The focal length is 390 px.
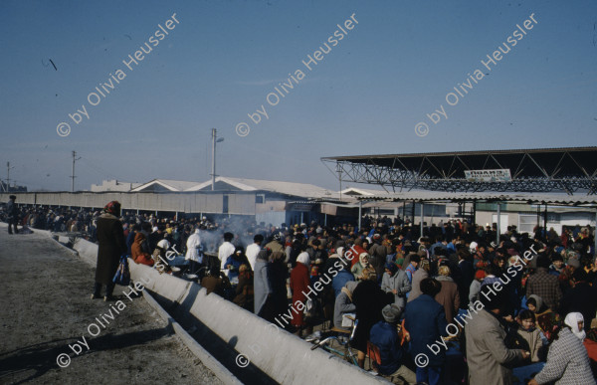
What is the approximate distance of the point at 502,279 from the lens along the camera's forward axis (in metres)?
7.58

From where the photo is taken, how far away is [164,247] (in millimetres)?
10781

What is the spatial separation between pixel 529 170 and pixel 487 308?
32825mm

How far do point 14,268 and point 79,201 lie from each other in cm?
3365

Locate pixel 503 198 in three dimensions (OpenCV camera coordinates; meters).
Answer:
(7.94, 0.23, 15.02)

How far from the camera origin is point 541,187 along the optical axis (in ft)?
112

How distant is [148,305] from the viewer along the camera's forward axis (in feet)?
25.2

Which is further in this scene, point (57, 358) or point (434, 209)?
point (434, 209)

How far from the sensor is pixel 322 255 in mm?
10211

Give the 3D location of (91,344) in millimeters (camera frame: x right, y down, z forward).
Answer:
(-2985, 2191, 5590)

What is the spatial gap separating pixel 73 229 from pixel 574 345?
2760 cm

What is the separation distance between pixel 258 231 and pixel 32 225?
20.7 metres

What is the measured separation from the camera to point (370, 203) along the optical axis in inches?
1166

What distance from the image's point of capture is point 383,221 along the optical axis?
26047mm

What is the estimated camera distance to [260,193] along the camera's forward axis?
24328 mm

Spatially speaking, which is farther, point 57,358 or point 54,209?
point 54,209

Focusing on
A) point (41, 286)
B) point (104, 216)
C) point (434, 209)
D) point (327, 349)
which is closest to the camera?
point (327, 349)

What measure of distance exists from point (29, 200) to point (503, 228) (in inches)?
2183

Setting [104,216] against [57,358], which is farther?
[104,216]

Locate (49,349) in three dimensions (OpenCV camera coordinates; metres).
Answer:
(-3.40, 2.14, 5.29)

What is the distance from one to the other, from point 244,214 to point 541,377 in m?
21.7

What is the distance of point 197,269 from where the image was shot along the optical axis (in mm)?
11508

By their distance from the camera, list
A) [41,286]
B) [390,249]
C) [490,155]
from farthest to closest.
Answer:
1. [490,155]
2. [390,249]
3. [41,286]
